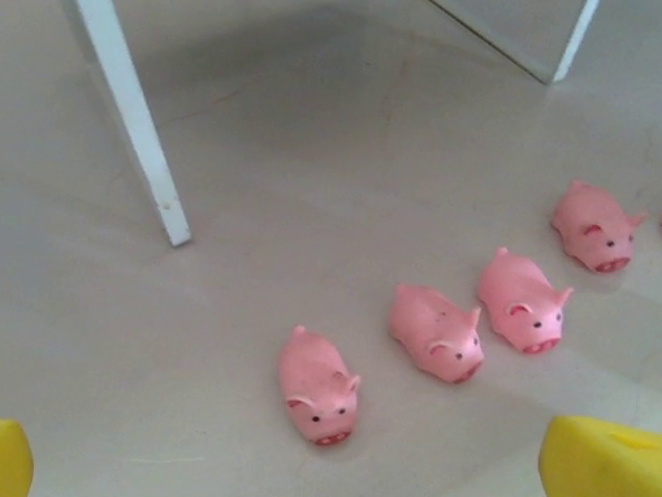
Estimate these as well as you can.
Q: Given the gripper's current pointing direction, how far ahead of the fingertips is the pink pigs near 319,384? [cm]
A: 9.9 centimeters forward.
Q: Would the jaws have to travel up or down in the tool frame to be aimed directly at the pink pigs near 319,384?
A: It's down.
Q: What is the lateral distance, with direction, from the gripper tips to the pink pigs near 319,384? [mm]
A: 16 millimeters to the right or so.
